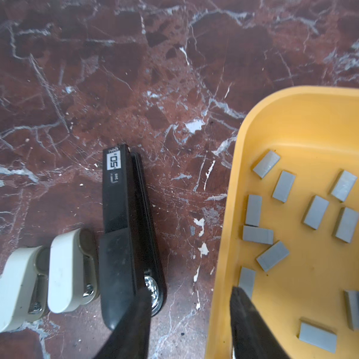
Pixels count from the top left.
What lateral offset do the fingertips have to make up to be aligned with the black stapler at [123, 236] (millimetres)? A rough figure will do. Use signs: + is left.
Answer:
49
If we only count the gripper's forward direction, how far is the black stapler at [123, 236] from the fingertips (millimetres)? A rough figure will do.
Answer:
61
